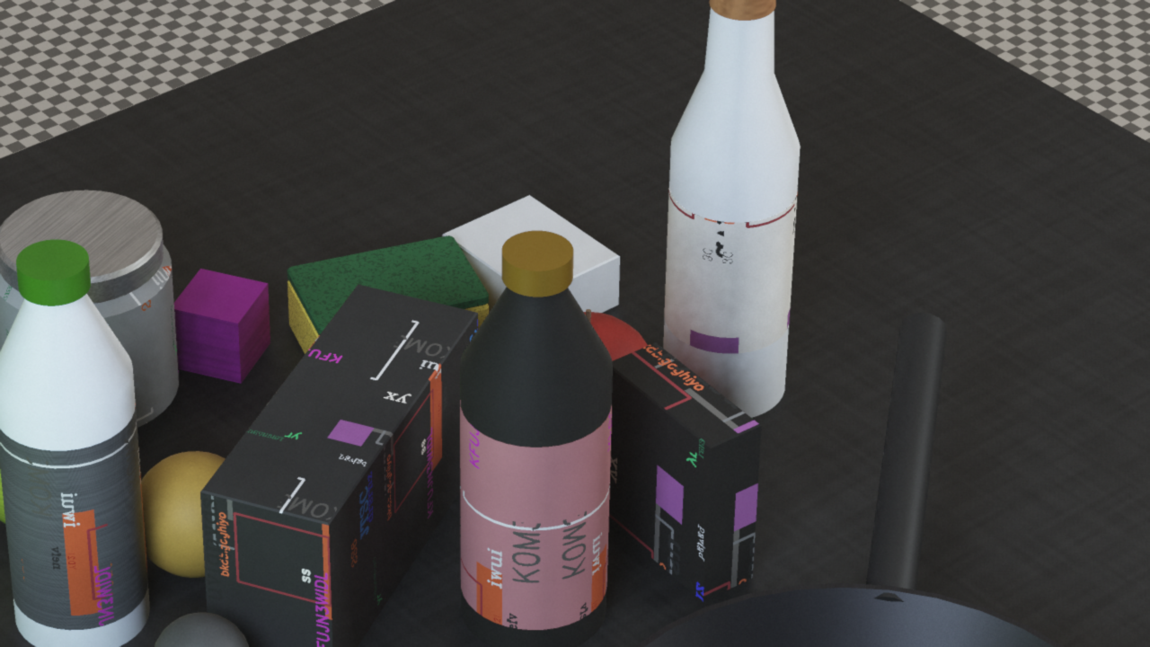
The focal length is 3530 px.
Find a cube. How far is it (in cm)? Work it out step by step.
Position in the image: (222, 325)
Edges: (210, 375), (232, 276)
Span in pixels = √((232 − 210)² + (375 − 276)²) = 101 px
Real span ≈ 5.0 cm
Depth = focal length × real span ÷ span in pixels = 3530 × 5.0 ÷ 101 = 174.8 cm
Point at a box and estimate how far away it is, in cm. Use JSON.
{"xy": [340, 475], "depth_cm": 151.3}
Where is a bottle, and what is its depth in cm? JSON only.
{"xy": [70, 461], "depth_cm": 148.8}
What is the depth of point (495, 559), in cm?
152.9
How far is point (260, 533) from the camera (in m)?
1.504
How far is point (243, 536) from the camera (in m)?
1.509
